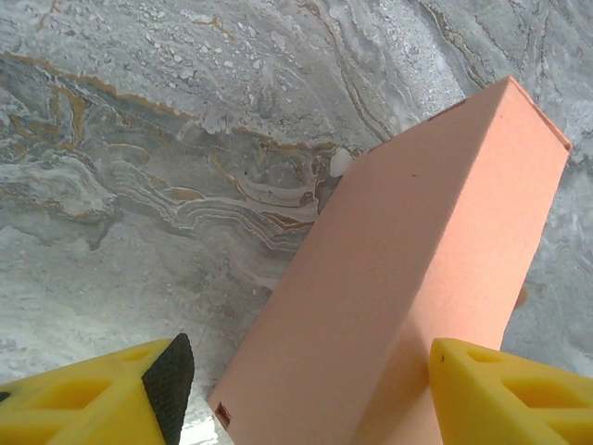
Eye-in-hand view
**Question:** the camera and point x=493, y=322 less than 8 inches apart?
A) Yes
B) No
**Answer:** A)

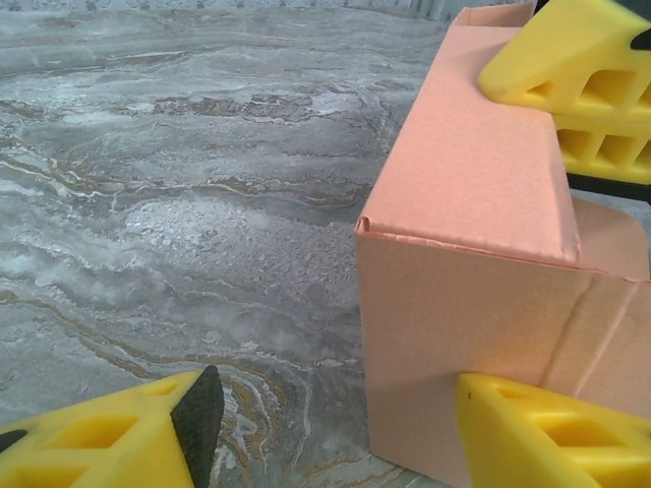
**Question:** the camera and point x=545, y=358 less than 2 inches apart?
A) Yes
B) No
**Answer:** B)

